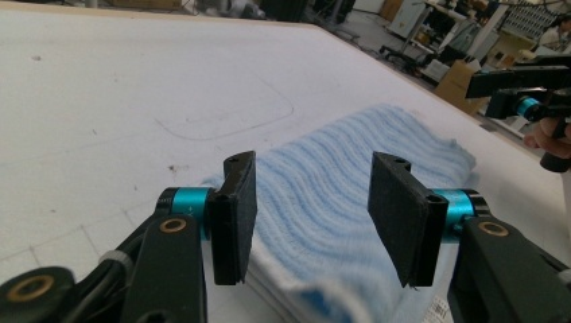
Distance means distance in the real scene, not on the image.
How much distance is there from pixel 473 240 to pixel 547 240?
31.6 cm

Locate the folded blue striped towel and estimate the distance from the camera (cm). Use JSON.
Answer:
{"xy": [350, 202], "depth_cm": 21.5}

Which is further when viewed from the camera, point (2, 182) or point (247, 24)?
point (247, 24)

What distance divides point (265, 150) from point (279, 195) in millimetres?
57

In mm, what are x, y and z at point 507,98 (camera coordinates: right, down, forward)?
(183, -52, 239)

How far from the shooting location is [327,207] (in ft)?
0.667

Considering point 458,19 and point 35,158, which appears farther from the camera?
point 458,19

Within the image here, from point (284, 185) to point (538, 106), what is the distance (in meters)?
0.209

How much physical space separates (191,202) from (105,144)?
143 mm

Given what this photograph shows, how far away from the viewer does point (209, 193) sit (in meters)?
0.079

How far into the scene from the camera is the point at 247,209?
0.086 meters

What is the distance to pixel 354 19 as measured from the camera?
3.976 m

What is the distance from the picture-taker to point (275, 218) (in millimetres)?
181

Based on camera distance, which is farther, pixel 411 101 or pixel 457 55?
pixel 457 55

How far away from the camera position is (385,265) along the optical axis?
173 mm

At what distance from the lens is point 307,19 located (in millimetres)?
3046

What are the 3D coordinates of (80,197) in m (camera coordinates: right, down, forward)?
(-0.109, 0.019, 0.153)

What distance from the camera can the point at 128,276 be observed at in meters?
0.060
